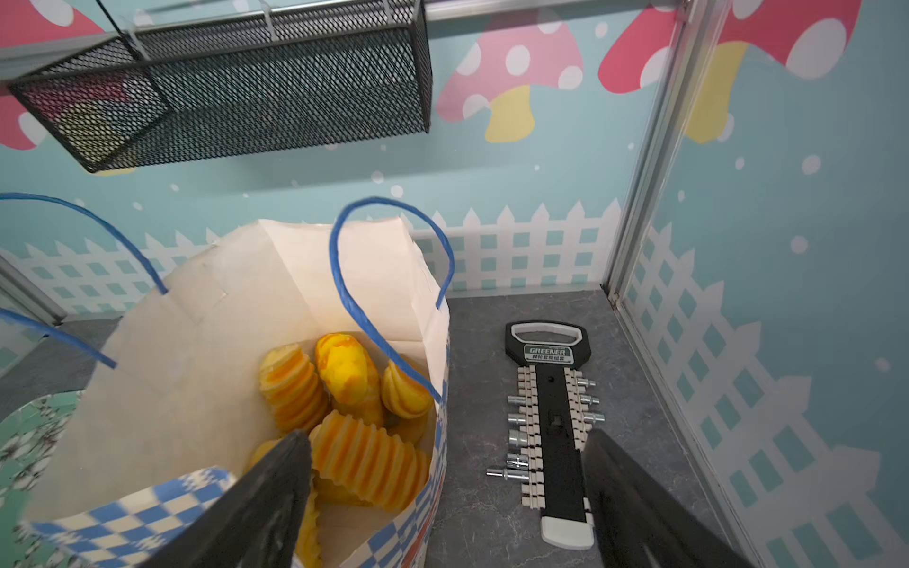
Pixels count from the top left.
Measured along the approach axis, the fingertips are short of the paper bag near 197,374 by 163 millimetres.
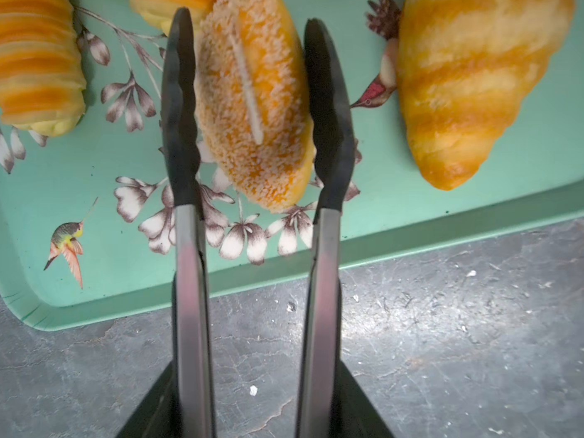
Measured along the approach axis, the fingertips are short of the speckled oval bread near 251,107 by 62 millimetres.
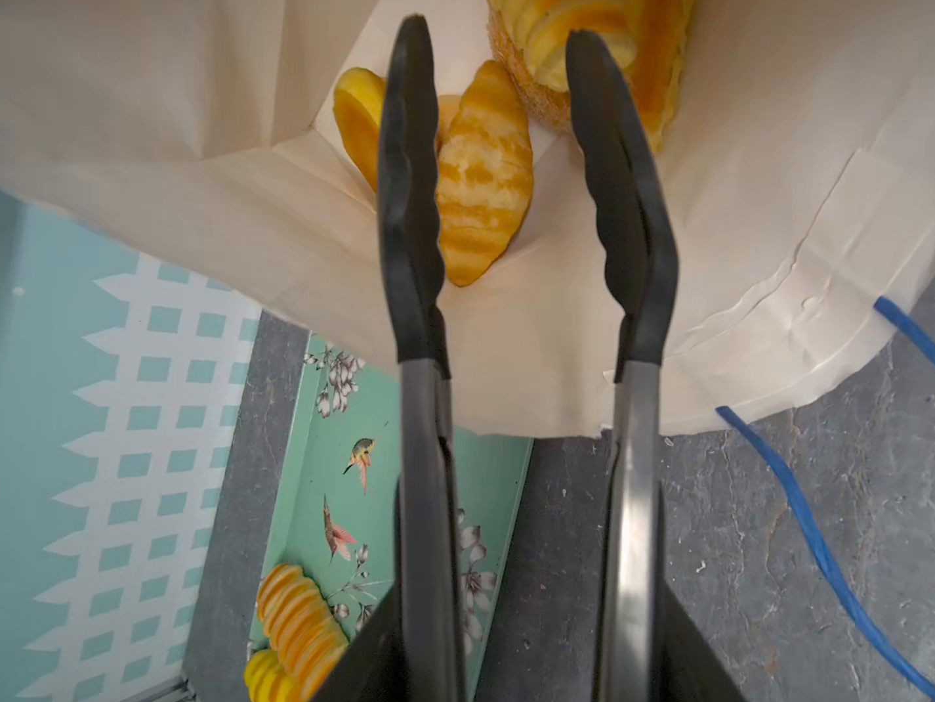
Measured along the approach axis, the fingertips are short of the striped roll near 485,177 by 235 millimetres.
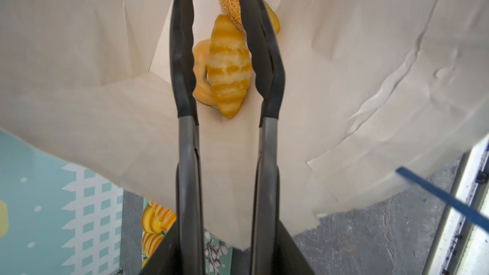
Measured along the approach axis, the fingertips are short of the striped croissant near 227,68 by 208 millimetres.
